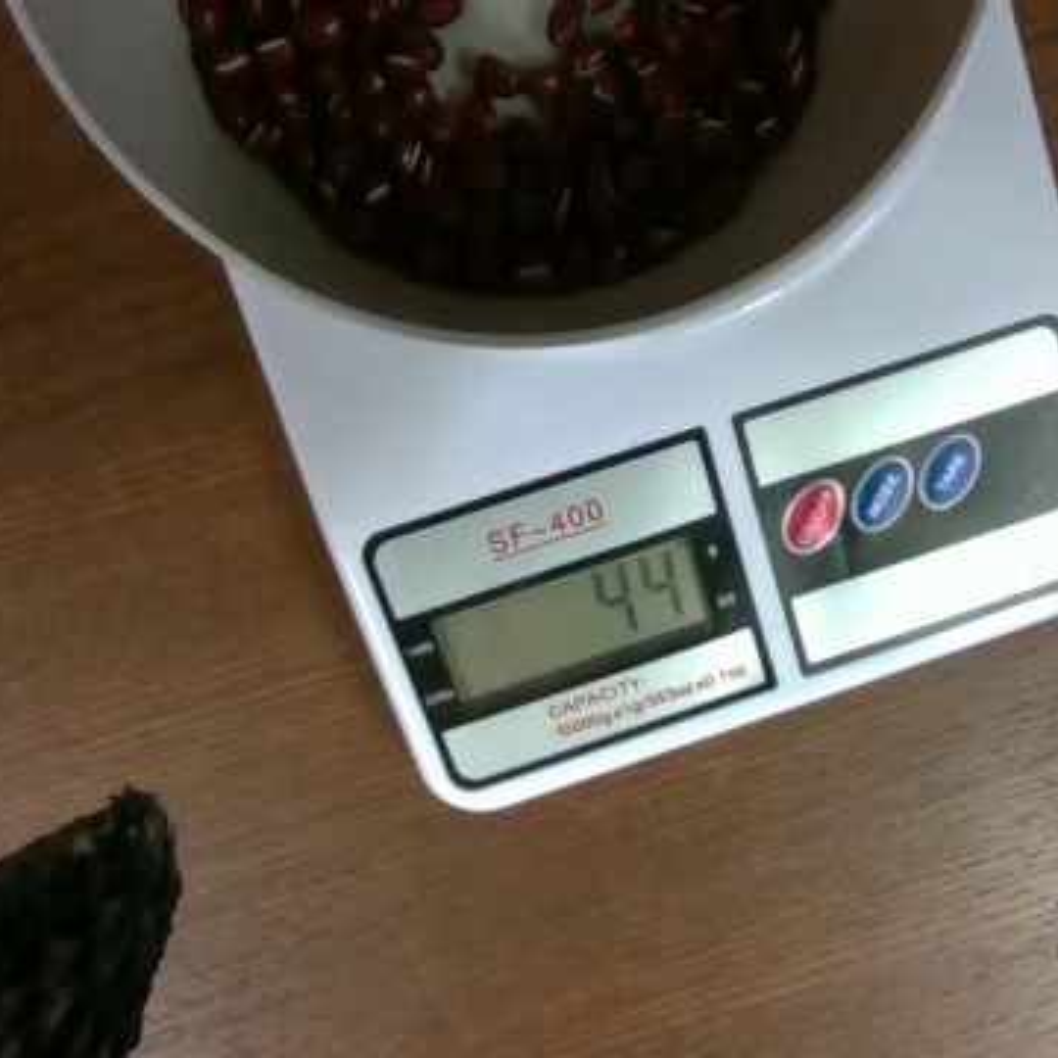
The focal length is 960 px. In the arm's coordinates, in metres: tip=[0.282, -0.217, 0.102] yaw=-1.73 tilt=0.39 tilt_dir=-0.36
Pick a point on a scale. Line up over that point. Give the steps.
Scale: pixel (668, 539)
Going straight down, the gripper lands at: (594, 668)
Error right in the image ~ 0.014 m
Error up in the image ~ 0.027 m
Image right, in the arm's axes = (cos(yaw), sin(yaw)) = (cos(-1.73), sin(-1.73)) = (-0.159, -0.987)
Image up, in the arm's axes = (-sin(yaw), cos(yaw)) = (0.987, -0.159)
Move = error right * image right + error up * image up = 0.014 * (-0.159, -0.987) + 0.027 * (0.987, -0.159) = (0.024, -0.018) m
New position = tip + move = (0.282, -0.217) + (0.024, -0.018) = (0.306, -0.235) m
Length of the move = sqrt(0.024**2 + (-0.018)**2) = 0.030 m
Lined up to begin with (within 0.02 m)? 0.030 >= 0.02, so no
